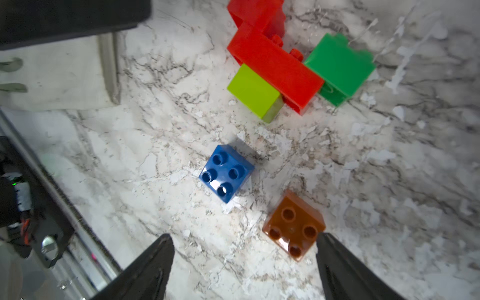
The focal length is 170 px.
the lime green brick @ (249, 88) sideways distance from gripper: 0.4 cm right
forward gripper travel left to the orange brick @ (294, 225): 1.7 cm
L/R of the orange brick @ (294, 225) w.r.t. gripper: Right
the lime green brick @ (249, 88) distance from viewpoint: 10.9 cm
